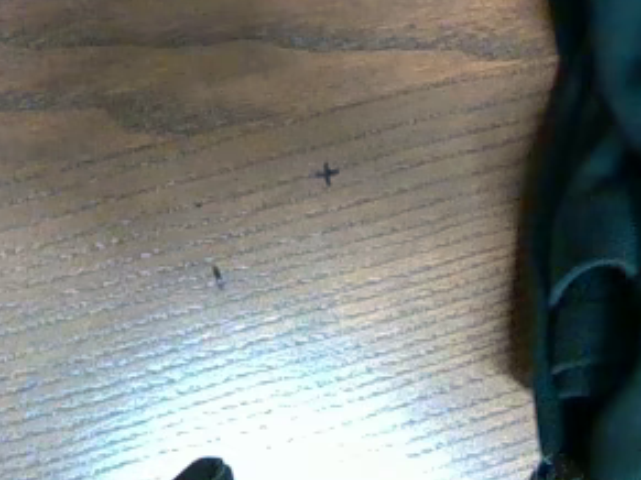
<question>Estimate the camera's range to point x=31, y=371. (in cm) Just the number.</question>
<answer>17.9</answer>
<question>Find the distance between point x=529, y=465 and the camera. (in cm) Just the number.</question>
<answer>20.0</answer>
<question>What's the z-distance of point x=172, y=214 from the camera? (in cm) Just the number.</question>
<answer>18.2</answer>
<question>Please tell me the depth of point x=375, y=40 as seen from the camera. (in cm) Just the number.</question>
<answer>18.8</answer>
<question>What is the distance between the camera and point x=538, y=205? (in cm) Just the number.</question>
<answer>19.6</answer>
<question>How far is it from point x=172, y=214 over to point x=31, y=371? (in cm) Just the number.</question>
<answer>5.0</answer>
